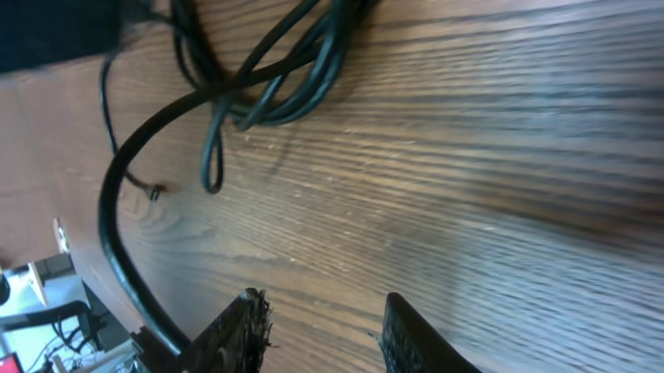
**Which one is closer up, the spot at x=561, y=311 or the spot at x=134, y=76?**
The spot at x=561, y=311

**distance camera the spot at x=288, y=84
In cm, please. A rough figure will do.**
About 16 cm

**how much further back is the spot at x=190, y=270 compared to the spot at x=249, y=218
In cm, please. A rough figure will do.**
About 9 cm

